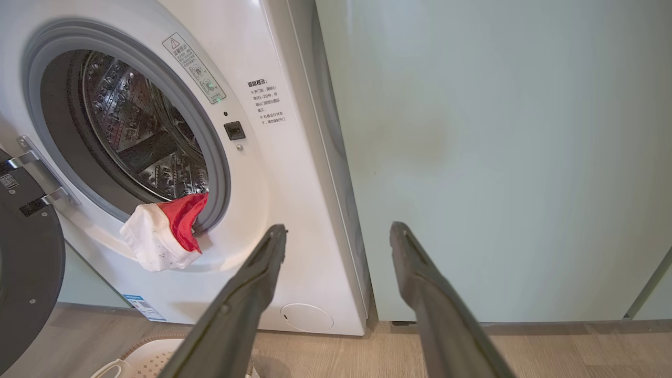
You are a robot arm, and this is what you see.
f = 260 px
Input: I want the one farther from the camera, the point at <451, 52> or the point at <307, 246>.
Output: the point at <307, 246>
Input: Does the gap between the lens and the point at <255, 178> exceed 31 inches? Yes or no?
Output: no
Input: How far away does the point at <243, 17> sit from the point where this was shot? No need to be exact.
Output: 9 inches
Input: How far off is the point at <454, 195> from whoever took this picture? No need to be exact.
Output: 12 inches
